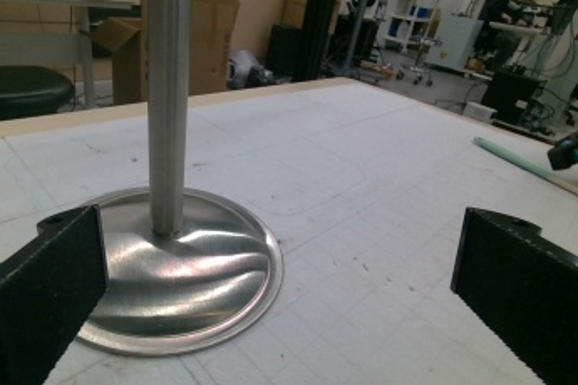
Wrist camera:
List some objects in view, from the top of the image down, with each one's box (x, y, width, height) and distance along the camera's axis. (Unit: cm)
1. brown cardboard box: [92, 0, 148, 104], 159.1 cm
2. metal paper towel holder: [79, 0, 204, 355], 21.2 cm

